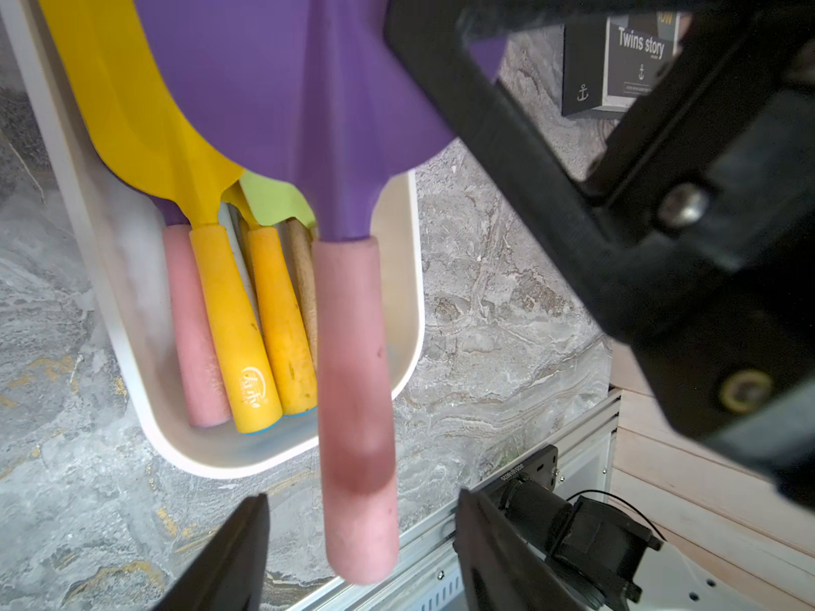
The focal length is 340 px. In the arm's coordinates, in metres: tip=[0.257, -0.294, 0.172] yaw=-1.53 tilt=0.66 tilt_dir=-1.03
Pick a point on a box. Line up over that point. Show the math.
Box: pixel (210, 464)
Where the gripper would land: (363, 506)
Error right in the picture ≈ -0.024 m
Error up in the picture ≈ -0.029 m (measured in the arm's xy plane; from this camera angle, the point appears above the landing spot)
Picture right, in the arm's axes = (cos(yaw), sin(yaw)) = (cos(-1.53), sin(-1.53)) = (0.041, -0.999)
Picture up, in the arm's axes = (-sin(yaw), cos(yaw)) = (0.999, 0.041)
Move = error right × picture right + error up × picture up = -0.024 × (0.041, -0.999) + (-0.029) × (0.999, 0.041) = (-0.030, 0.023) m
Goal = tip + move = (0.257, -0.294) + (-0.030, 0.023) = (0.227, -0.271) m
Distance to move = √((-0.030)² + 0.023²) = 0.038 m
Lined up before moving (within 0.02 m)? 0.038 ≥ 0.02, so no
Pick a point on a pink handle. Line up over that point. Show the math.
Pink handle: pixel (347, 344)
Where the gripper would land: (363, 506)
Error right in the picture ≈ -0.005 m
Error up in the picture ≈ 0.044 m
Picture right, in the arm's axes = (cos(yaw), sin(yaw)) = (cos(-1.53), sin(-1.53)) = (0.041, -0.999)
Picture up, in the arm's axes = (-sin(yaw), cos(yaw)) = (0.999, 0.041)
Move = error right × picture right + error up × picture up = -0.005 × (0.041, -0.999) + 0.044 × (0.999, 0.041) = (0.044, 0.007) m
Goal = tip + move = (0.257, -0.294) + (0.044, 0.007) = (0.301, -0.287) m
Distance to move = √(0.044² + 0.007²) = 0.045 m
Lined up before moving (within 0.02 m)? 0.045 ≥ 0.02, so no
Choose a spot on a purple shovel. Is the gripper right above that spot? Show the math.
Purple shovel: pixel (278, 80)
Where the gripper would land: (363, 506)
Error right in the picture ≈ -0.021 m
Error up in the picture ≈ 0.094 m
Picture right, in the arm's axes = (cos(yaw), sin(yaw)) = (cos(-1.53), sin(-1.53)) = (0.041, -0.999)
Picture up, in the arm's axes = (-sin(yaw), cos(yaw)) = (0.999, 0.041)
Move = error right × picture right + error up × picture up = -0.021 × (0.041, -0.999) + 0.094 × (0.999, 0.041) = (0.093, 0.025) m
Goal = tip + move = (0.257, -0.294) + (0.093, 0.025) = (0.350, -0.269) m
Distance to move = √(0.093² + 0.025²) = 0.096 m
Lined up (within 0.02 m)? 0.096 ≥ 0.02, so no
